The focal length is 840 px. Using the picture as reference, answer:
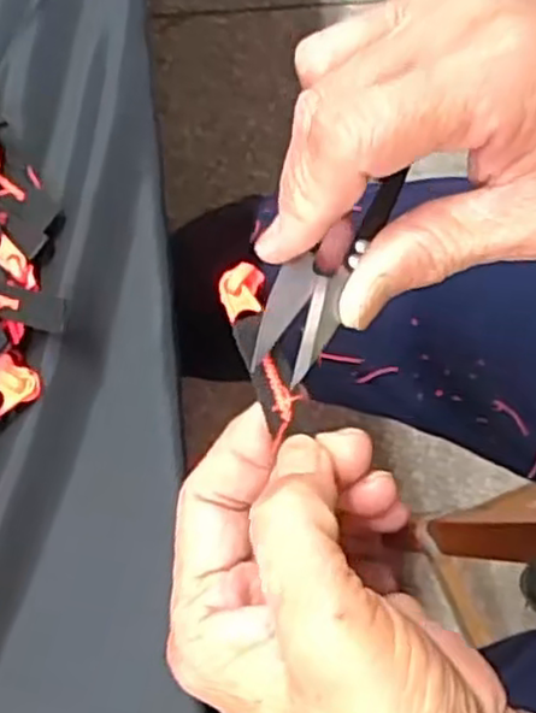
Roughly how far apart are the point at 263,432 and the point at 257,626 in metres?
0.051

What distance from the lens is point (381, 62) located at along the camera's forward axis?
0.716 feet

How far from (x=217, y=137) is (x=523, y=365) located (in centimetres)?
81.9

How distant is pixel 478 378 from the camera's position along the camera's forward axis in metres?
0.425

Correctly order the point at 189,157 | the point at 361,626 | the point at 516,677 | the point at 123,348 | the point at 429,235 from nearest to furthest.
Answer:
the point at 361,626 < the point at 429,235 < the point at 123,348 < the point at 516,677 < the point at 189,157

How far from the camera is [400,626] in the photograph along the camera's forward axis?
0.199 metres

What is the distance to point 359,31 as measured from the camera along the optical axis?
0.231m

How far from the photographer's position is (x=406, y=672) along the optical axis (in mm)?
193

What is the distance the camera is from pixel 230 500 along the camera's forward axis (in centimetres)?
24.1

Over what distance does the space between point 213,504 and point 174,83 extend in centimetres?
101.2

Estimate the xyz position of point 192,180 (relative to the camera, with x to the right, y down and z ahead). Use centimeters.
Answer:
(-10.3, -23.8, 113.1)

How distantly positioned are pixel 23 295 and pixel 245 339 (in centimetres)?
8.6

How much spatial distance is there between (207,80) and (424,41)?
1005mm

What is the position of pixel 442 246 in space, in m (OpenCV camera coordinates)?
(0.048, -0.030, 0.229)

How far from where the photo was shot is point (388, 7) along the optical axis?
0.755 ft

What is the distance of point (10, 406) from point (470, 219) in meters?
0.155

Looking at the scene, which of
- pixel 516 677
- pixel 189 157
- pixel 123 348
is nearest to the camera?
pixel 123 348

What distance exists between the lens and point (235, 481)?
0.781 feet

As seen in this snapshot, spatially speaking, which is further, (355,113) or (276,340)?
(276,340)

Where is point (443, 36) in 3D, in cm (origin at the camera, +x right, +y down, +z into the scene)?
(4.5, -8.2, 21.5)

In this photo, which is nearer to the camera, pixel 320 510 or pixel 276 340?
pixel 320 510

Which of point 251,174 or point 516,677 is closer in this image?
point 516,677

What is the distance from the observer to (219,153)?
3.762 ft
